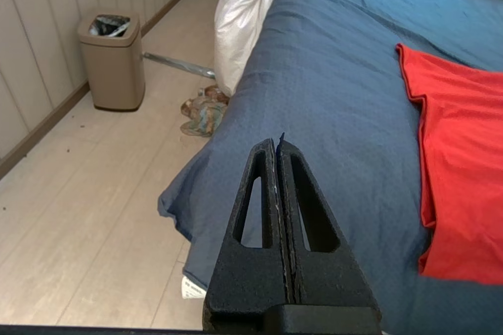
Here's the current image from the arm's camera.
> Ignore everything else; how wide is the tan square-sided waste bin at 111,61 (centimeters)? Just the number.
17.7
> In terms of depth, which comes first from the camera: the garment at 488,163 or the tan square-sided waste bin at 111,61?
garment
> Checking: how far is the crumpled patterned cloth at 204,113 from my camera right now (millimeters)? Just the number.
1121
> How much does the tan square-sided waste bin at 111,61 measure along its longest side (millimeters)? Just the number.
324
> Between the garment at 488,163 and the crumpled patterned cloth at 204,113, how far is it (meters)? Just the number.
0.880
